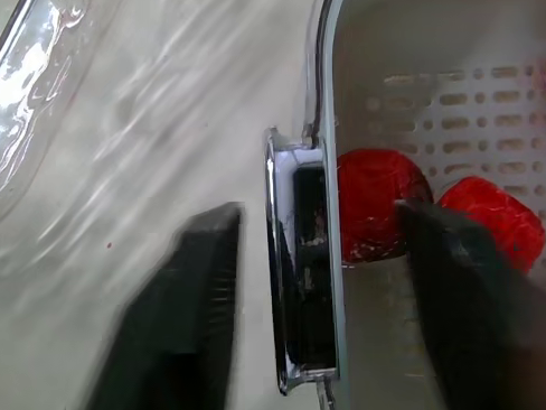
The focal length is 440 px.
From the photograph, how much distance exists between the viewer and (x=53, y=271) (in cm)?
15.5

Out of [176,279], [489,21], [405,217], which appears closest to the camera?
[176,279]

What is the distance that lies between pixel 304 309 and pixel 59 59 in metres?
0.131

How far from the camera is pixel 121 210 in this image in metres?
0.155

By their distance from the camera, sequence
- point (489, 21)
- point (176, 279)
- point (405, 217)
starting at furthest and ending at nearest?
point (489, 21), point (405, 217), point (176, 279)

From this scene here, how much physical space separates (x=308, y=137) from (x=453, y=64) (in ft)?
0.290

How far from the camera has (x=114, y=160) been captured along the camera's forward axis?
0.506 feet

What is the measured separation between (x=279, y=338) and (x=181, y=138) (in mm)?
92

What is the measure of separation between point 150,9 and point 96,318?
11.2 cm

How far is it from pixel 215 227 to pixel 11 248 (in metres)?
0.105

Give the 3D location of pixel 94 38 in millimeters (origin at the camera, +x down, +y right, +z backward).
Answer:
(-60, -64, -154)

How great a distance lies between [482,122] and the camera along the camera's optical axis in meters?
0.143

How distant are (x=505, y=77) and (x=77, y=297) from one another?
16.6cm

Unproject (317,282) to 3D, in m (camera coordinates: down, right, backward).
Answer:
(0.014, 0.008, -0.080)

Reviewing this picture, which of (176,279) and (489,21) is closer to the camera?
(176,279)

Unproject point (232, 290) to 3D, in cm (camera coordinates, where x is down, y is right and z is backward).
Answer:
(1.6, -0.8, -8.6)

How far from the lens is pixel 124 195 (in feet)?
0.508

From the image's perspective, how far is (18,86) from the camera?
154 millimetres

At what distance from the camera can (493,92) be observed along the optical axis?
14.3 centimetres

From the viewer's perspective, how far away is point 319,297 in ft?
0.267

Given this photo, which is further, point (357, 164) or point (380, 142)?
point (380, 142)

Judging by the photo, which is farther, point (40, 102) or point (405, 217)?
point (40, 102)

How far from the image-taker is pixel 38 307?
0.512 ft
